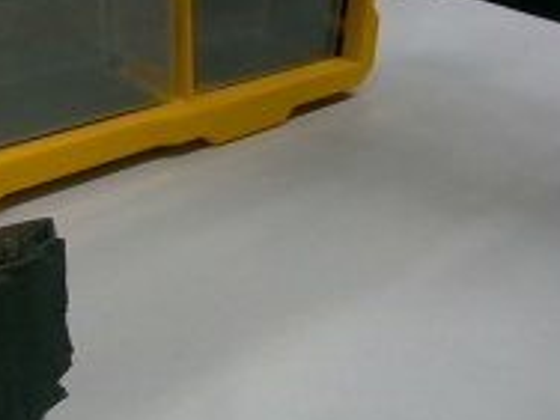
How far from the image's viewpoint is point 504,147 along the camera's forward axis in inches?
14.39

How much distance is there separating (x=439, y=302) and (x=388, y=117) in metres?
0.172

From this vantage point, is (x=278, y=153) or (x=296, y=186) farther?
(x=278, y=153)

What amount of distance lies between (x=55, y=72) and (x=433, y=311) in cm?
18.5

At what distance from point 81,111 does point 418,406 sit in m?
0.196

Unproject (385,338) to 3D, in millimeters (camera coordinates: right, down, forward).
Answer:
(38, 46, 228)

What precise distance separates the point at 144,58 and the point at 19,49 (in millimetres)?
59

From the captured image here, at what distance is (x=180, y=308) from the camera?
0.236m

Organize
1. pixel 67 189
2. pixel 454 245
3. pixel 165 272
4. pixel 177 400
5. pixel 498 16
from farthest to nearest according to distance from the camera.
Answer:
pixel 498 16 → pixel 67 189 → pixel 454 245 → pixel 165 272 → pixel 177 400

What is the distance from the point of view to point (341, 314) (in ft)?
0.780

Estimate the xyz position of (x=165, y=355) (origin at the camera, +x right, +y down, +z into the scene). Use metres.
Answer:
(-0.038, 0.048, 0.215)

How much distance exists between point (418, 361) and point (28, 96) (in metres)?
0.192

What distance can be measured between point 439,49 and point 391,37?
42 mm

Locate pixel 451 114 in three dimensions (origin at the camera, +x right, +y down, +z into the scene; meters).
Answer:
(0.108, -0.060, 0.403)

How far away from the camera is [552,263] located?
271 mm

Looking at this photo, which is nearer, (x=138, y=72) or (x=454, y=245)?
(x=454, y=245)

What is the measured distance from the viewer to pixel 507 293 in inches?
9.96

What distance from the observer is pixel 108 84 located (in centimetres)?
30.2

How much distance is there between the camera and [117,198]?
296 mm

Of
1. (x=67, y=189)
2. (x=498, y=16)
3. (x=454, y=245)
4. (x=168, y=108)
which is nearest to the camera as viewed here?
(x=454, y=245)

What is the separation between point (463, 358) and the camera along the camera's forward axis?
0.724 feet

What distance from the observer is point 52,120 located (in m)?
0.290

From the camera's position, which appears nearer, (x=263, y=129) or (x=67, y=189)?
(x=67, y=189)
